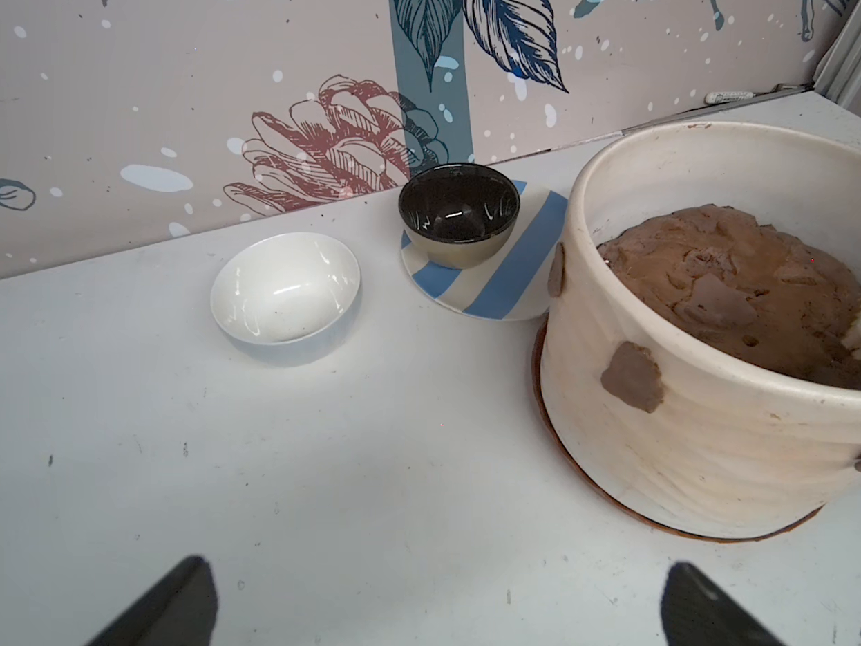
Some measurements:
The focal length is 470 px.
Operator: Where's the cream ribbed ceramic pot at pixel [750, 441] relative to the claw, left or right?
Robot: Right.
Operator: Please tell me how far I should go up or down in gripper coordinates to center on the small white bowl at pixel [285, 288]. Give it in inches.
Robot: 3.2 in down.
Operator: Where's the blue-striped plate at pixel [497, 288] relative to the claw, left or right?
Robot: Right.
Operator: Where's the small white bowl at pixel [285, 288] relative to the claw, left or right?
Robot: Left.
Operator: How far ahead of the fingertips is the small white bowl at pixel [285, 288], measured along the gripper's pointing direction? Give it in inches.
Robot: About 12.6 in.
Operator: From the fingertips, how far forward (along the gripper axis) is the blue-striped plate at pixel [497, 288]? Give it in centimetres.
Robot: About 34.4 cm.
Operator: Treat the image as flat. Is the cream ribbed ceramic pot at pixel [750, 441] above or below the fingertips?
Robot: Above.
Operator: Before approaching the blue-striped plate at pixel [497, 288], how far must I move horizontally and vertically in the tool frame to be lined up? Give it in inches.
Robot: 2.1 in right, 3.6 in down.
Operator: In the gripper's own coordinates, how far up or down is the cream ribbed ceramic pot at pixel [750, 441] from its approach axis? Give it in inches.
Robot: 1.8 in down.
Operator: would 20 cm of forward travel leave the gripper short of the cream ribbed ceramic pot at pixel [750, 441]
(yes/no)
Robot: No.
